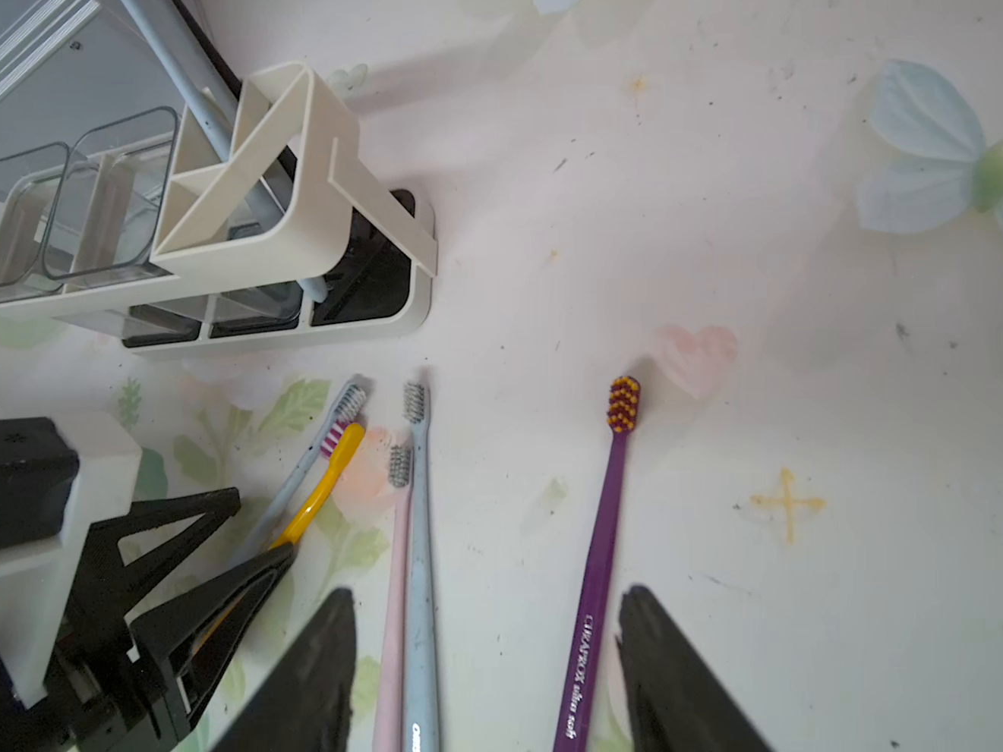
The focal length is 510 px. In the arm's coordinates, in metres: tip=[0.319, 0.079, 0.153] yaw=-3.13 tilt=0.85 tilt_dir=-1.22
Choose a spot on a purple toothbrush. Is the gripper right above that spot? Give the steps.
Purple toothbrush: at (608, 516)
Where the gripper would land: (606, 549)
Offset right in the picture ~ 0.001 m
Offset up in the picture ~ 0.013 m
Picture right, in the arm's axes = (cos(yaw), sin(yaw)) = (cos(-3.13), sin(-3.13)) = (-1.000, -0.012)
Picture up, in the arm's axes = (-sin(yaw), cos(yaw)) = (0.012, -1.000)
Move = offset right * picture right + offset up * picture up = 0.001 * (-1.000, -0.012) + 0.013 * (0.012, -1.000) = (-0.001, -0.013) m
Target = tip + move = (0.319, 0.079) + (-0.001, -0.013) = (0.318, 0.066) m
Distance to move = sqrt((-0.001)**2 + (-0.013)**2) = 0.013 m
Lined up (within 0.02 m)? 0.013 < 0.02, so yes
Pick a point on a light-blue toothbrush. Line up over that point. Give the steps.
Light-blue toothbrush: at (421, 655)
Where the gripper would land: (606, 549)
Offset right in the picture ~ -0.088 m
Offset up in the picture ~ -0.045 m
Picture right, in the arm's axes = (cos(yaw), sin(yaw)) = (cos(-3.13), sin(-3.13)) = (-1.000, -0.012)
Picture up, in the arm's axes = (-sin(yaw), cos(yaw)) = (0.012, -1.000)
Move = offset right * picture right + offset up * picture up = -0.088 * (-1.000, -0.012) + (-0.045) * (0.012, -1.000) = (0.087, 0.046) m
Target = tip + move = (0.319, 0.079) + (0.087, 0.046) = (0.406, 0.125) m
Distance to move = sqrt(0.087**2 + 0.046**2) = 0.098 m
Lined up before moving (within 0.02 m)? 0.098 >= 0.02, so no
